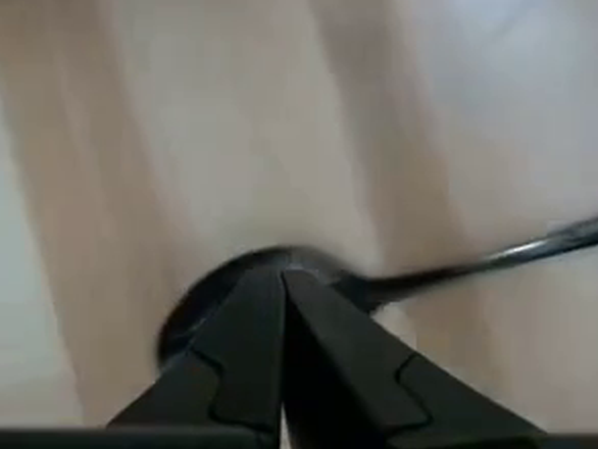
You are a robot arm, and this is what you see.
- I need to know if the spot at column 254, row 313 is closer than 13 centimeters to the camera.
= Yep
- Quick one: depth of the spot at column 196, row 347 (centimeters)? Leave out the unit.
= 7.5
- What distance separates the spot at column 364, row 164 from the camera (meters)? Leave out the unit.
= 0.176
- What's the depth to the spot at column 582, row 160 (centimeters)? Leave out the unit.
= 17.5
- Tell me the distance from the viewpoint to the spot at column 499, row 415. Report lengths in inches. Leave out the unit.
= 2.6
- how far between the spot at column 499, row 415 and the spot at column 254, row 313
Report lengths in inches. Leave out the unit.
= 1.3
